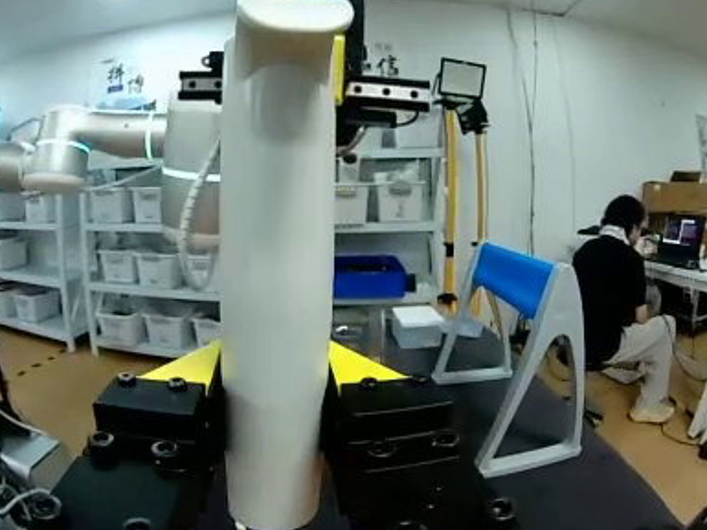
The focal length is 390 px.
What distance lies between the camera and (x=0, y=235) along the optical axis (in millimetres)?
2448

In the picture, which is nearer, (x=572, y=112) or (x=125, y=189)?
(x=125, y=189)

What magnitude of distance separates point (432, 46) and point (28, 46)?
3.65m

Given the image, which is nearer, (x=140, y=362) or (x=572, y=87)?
(x=140, y=362)

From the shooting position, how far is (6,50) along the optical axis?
6.960 ft

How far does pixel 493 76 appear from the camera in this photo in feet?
8.46

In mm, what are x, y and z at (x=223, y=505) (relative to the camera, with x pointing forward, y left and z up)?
(377, 134, -292)

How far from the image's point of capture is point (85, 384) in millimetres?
1871

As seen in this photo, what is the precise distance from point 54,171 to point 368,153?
175.8 cm

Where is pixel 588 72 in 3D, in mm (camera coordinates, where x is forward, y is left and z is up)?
(2591, -2128, 1494)

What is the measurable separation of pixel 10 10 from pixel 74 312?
2.50 m

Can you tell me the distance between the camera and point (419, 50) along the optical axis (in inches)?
99.54

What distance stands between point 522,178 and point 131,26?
134.59 inches

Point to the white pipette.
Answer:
[280, 253]

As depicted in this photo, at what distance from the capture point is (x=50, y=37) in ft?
7.14

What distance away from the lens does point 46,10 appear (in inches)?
68.98

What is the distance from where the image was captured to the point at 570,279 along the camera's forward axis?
39.1 cm

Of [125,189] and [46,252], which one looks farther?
[46,252]
